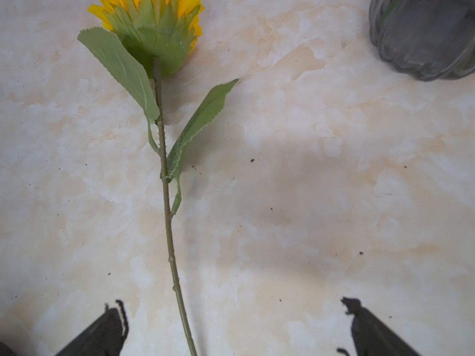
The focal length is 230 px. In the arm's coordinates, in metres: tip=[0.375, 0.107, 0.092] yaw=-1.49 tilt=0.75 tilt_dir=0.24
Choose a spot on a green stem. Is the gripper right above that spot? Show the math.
Green stem: pixel (156, 62)
Spot straight below the gripper: (253, 298)
Error right in the image ≈ -0.070 m
Error up in the image ≈ 0.165 m
Image right, in the arm's axes = (cos(yaw), sin(yaw)) = (cos(-1.49), sin(-1.49)) = (0.081, -0.997)
Image up, in the arm's axes = (-sin(yaw), cos(yaw)) = (0.997, 0.081)
Move = error right × image right + error up × image up = -0.070 × (0.081, -0.997) + 0.165 × (0.997, 0.081) = (0.159, 0.083) m
New position = tip + move = (0.375, 0.107) + (0.159, 0.083) = (0.534, 0.190) m
Length of the move = √(0.159² + 0.083²) = 0.179 m
Lined up (within 0.02 m)? 0.179 ≥ 0.02, so no
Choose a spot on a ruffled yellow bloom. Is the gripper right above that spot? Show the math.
Ruffled yellow bloom: pixel (154, 19)
Spot straight below the gripper: (253, 298)
Error right in the image ≈ -0.060 m
Error up in the image ≈ 0.173 m
Image right, in the arm's axes = (cos(yaw), sin(yaw)) = (cos(-1.49), sin(-1.49)) = (0.081, -0.997)
Image up, in the arm's axes = (-sin(yaw), cos(yaw)) = (0.997, 0.081)
Move = error right × image right + error up × image up = -0.060 × (0.081, -0.997) + 0.173 × (0.997, 0.081) = (0.168, 0.074) m
New position = tip + move = (0.375, 0.107) + (0.168, 0.074) = (0.543, 0.181) m
Length of the move = √(0.168² + 0.074²) = 0.184 m
Lined up (within 0.02 m)? 0.184 ≥ 0.02, so no
